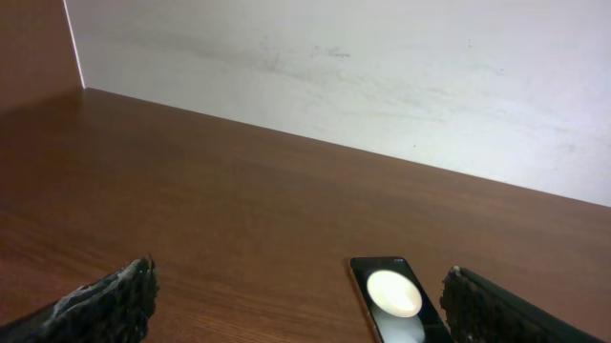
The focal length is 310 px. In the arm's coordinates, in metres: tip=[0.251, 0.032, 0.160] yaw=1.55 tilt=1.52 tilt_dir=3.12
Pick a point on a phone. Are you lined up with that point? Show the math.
Phone: at (418, 329)
Where the gripper would land if it went straight down: below the image
Gap right in the image ≈ 0.135 m
Gap up in the image ≈ 0.114 m
Image right, in the arm's axes = (cos(yaw), sin(yaw)) = (cos(1.55), sin(1.55)) = (0.021, 1.000)
Image up, in the arm's axes = (-sin(yaw), cos(yaw)) = (-1.000, 0.021)
Move = gap right × image right + gap up × image up = 0.135 × (0.021, 1.000) + 0.114 × (-1.000, 0.021) = (-0.111, 0.137) m
Target = tip + move = (0.251, 0.032) + (-0.111, 0.137) = (0.140, 0.169) m
Distance to move = √((-0.111)² + 0.137²) = 0.176 m
Lined up (within 0.02 m)? 0.176 ≥ 0.02, so no
